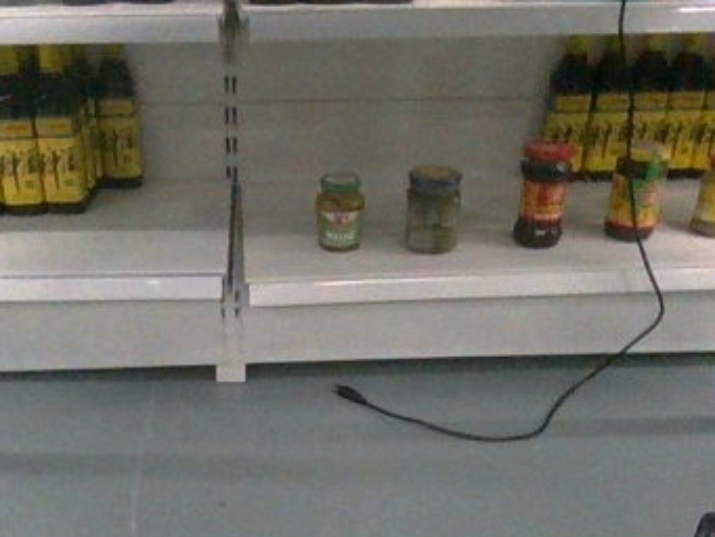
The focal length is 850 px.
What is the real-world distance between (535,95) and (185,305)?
2.320ft

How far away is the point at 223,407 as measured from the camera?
1104 mm

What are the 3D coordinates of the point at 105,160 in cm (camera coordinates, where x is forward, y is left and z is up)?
(133.4, 40.2, 17.3)

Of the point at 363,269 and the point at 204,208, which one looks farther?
the point at 204,208

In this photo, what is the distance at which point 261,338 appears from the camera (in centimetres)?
112.4

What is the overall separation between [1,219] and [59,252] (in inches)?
6.26

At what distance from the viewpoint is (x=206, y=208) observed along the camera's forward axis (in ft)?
4.252

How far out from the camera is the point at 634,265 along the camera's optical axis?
1.180 m

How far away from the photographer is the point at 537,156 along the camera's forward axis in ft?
3.834

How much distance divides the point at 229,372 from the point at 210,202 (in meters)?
0.303

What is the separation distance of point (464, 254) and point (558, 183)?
6.07 inches

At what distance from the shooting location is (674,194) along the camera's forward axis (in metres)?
1.433

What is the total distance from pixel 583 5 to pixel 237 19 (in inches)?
15.84

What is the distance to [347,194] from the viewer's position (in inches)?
45.70

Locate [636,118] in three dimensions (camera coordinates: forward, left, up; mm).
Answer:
(1451, -444, 239)

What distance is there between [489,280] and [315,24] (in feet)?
1.277

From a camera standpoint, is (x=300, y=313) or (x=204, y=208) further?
(x=204, y=208)

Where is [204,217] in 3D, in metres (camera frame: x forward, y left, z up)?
(1.259, 0.231, 0.077)

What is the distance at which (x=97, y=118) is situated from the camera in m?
1.300

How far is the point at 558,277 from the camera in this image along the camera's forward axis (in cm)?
114.7
